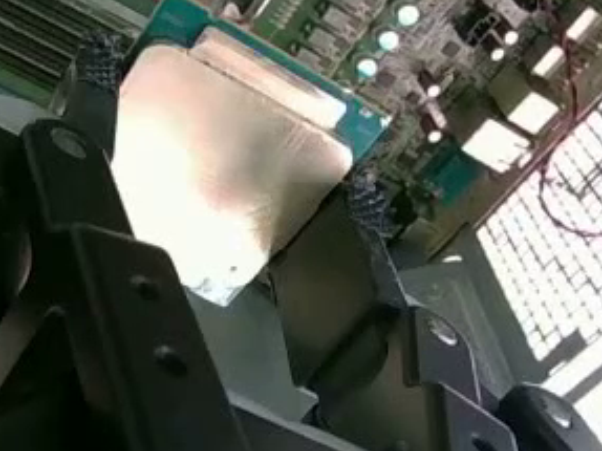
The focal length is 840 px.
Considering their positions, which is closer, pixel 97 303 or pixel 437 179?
pixel 97 303

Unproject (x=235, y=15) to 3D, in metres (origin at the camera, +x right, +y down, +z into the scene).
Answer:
(-0.026, -0.083, 0.329)

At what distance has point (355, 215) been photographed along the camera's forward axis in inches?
5.93

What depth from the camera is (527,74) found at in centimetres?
34.8

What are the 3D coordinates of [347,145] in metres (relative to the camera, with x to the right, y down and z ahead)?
(0.008, -0.014, 0.152)

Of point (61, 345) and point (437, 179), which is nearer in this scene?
point (61, 345)

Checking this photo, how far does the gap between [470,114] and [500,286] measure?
71mm

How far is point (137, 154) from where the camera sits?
0.469 ft

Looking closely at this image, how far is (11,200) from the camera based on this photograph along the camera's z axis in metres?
0.10

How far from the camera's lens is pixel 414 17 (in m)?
0.34

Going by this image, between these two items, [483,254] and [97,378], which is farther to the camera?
[483,254]

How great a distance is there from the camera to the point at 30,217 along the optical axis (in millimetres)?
93

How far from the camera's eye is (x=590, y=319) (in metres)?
0.30

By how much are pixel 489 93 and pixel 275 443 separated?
11.64 inches

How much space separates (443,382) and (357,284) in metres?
0.03

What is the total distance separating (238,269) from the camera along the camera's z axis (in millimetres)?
159

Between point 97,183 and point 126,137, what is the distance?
0.139 feet

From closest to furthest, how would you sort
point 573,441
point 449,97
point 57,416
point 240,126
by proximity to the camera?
1. point 57,416
2. point 573,441
3. point 240,126
4. point 449,97

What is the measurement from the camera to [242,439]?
0.07 meters

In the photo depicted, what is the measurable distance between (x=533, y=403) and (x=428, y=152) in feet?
0.87

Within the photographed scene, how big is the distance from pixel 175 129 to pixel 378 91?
9.02 inches

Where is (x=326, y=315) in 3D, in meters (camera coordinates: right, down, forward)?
(0.004, 0.015, 0.140)

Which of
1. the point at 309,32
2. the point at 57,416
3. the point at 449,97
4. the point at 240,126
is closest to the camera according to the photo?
the point at 57,416
